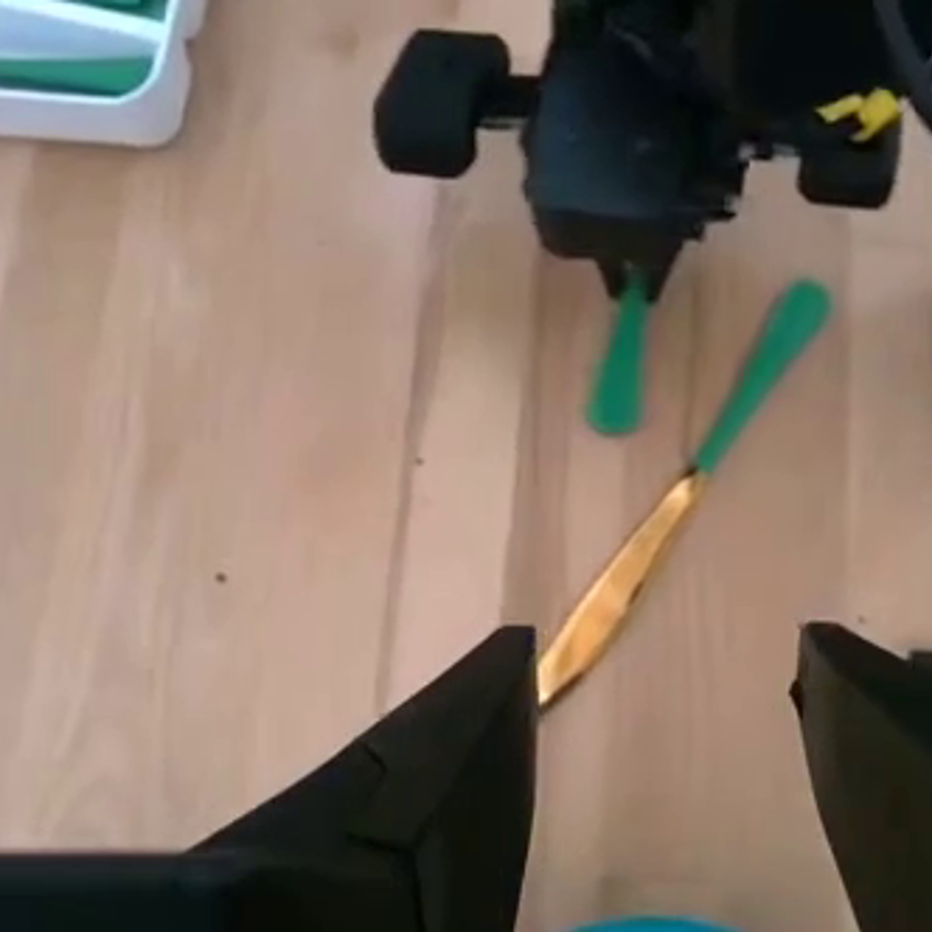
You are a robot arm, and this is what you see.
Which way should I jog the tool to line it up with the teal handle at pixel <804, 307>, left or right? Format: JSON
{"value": "right"}
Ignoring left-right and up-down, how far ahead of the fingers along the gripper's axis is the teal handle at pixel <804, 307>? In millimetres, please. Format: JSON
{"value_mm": 311}
